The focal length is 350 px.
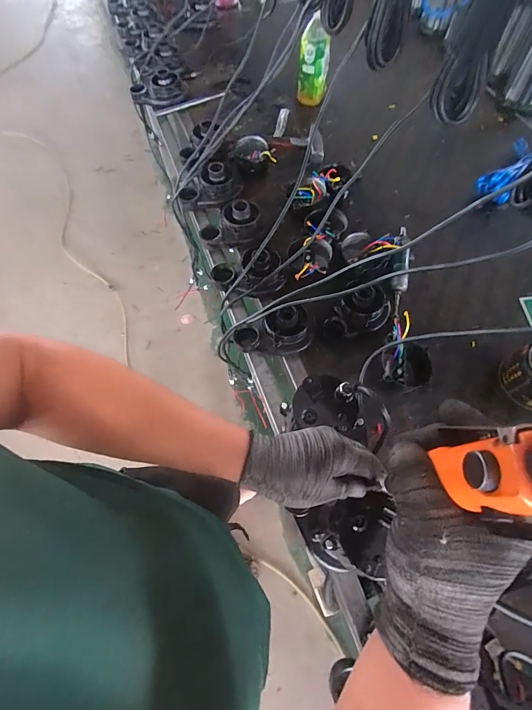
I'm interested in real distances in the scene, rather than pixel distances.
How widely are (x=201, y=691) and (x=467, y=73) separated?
0.72 meters

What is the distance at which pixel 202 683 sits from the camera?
0.789ft

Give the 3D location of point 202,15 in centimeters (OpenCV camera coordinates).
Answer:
(-21.3, -114.0, 116.3)

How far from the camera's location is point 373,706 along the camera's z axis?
20.5cm

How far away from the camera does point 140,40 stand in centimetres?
116.6

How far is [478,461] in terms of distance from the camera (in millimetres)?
170

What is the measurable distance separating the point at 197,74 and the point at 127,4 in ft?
1.71

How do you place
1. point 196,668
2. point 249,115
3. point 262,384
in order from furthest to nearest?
1. point 249,115
2. point 262,384
3. point 196,668

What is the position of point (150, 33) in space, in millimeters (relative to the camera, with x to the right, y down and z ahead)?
(-373, -1039, 1117)

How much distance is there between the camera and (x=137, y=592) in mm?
238

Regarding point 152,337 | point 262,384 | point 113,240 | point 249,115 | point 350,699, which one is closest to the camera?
point 350,699

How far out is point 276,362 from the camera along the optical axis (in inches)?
27.68

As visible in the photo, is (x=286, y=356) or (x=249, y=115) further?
(x=249, y=115)

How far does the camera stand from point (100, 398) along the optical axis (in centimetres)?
34.1

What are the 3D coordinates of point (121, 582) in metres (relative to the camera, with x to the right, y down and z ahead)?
(-0.096, 0.151, 0.230)

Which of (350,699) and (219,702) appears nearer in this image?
(350,699)

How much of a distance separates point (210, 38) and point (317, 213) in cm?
95.3

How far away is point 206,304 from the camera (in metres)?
1.63

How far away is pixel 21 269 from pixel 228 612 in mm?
2142

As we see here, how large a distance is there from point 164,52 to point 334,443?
1.33 meters

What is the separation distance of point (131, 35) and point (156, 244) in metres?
0.84

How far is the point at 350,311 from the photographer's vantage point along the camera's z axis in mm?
723

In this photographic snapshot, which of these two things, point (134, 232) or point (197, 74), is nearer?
point (197, 74)
